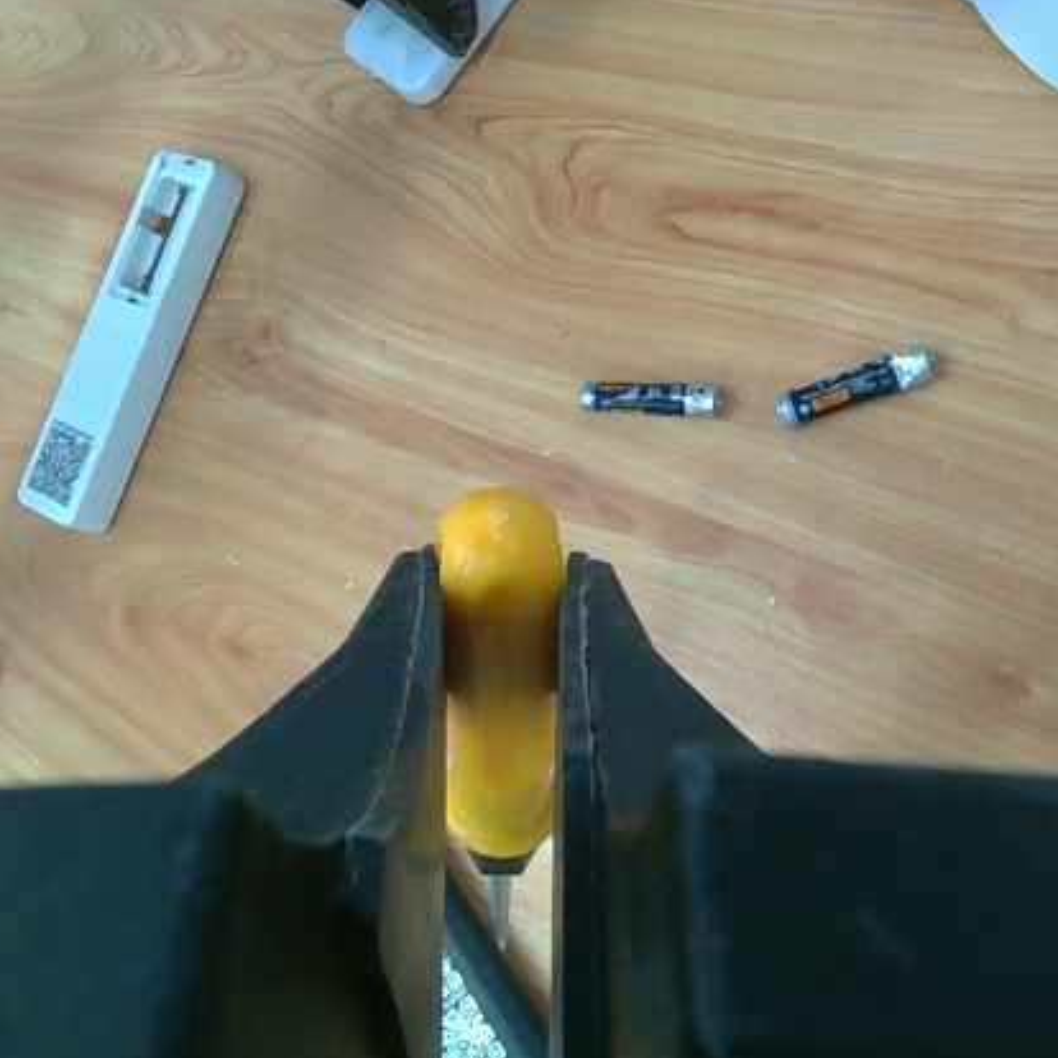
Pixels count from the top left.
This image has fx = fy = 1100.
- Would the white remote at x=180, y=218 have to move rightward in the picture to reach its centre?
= yes
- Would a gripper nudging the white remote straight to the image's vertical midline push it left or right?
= right
